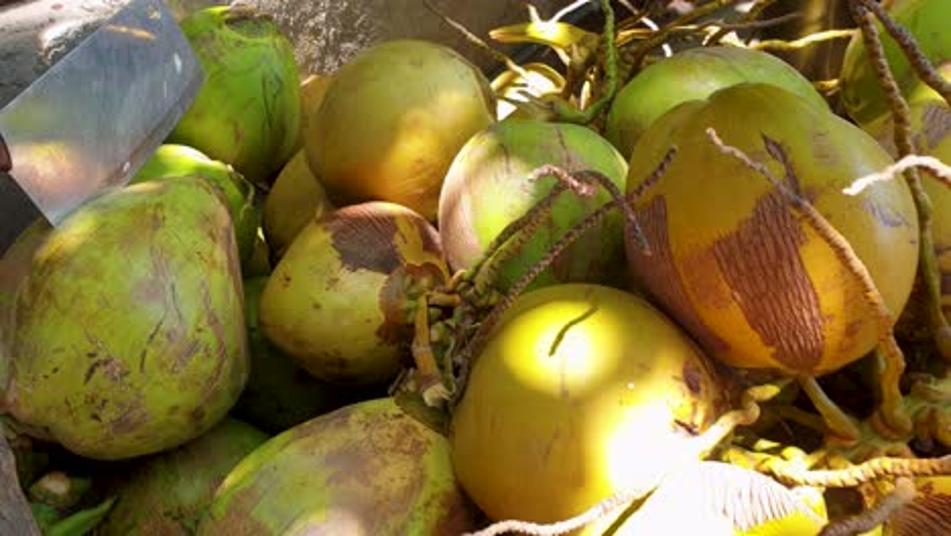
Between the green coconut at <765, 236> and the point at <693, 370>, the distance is 10.2 centimeters.
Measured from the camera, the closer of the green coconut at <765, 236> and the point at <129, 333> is the green coconut at <765, 236>.
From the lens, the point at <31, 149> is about 126.8 centimeters away.
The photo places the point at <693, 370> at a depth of 111.1 centimeters.
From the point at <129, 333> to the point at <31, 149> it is 15.7 centimeters.
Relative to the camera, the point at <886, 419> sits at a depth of 109.5 centimeters.
